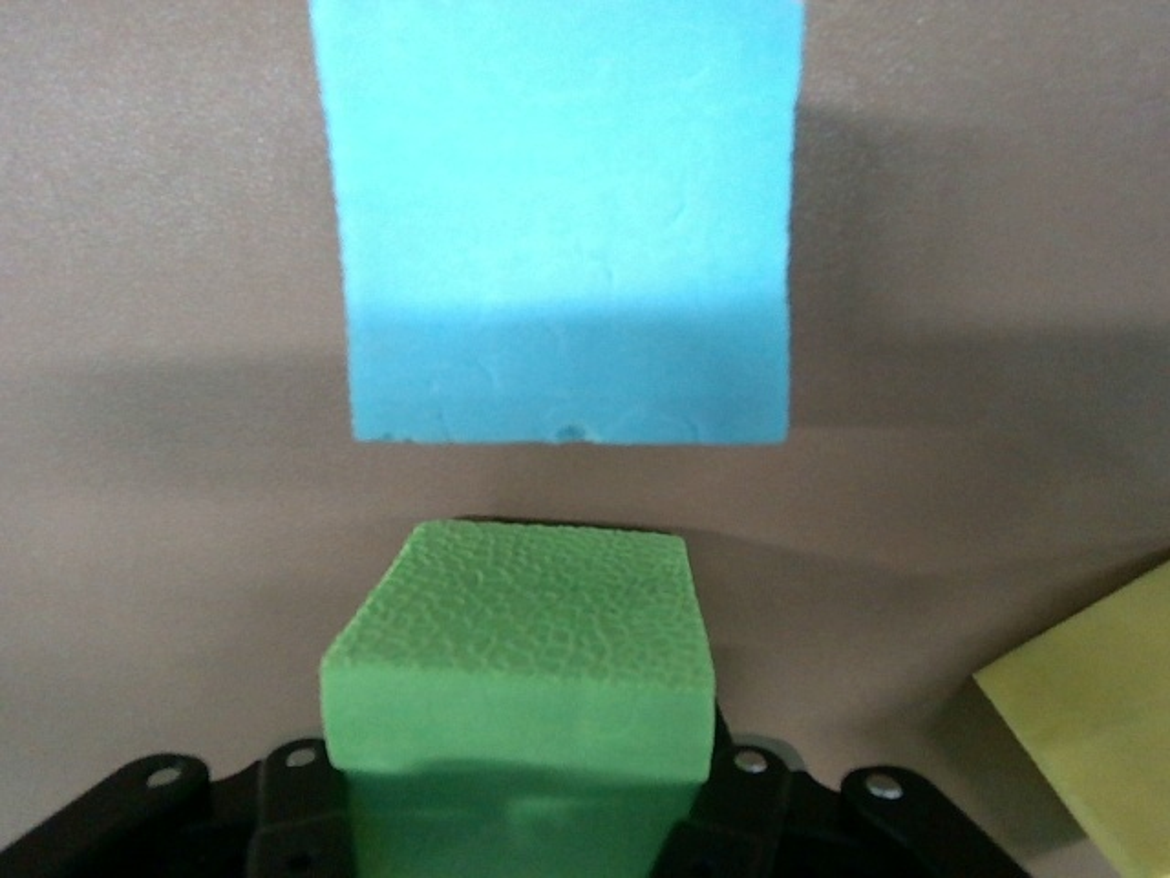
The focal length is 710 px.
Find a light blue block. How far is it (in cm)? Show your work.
Position in the image: (567, 220)
Endpoints: (339, 222), (788, 222)
Size in pixels = 788 - 339 = 449 px
Real size ≈ 5.6 cm
Depth = focal length * real size / size in pixels = 710 * 5.6 / 449 = 8.9 cm
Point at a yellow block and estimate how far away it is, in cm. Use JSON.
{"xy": [1097, 714], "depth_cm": 13.6}
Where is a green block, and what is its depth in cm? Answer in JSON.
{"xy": [516, 677], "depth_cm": 10.2}
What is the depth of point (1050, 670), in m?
0.151
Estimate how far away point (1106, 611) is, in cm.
15.3
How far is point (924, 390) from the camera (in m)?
0.149
